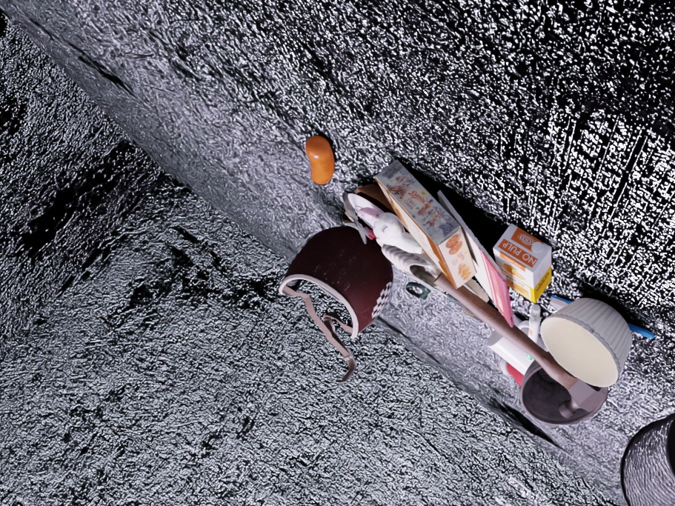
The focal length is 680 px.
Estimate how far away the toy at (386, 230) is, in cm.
107.1
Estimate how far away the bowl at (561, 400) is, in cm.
115.1
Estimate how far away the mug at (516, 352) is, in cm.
120.1
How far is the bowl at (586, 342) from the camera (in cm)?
86.8
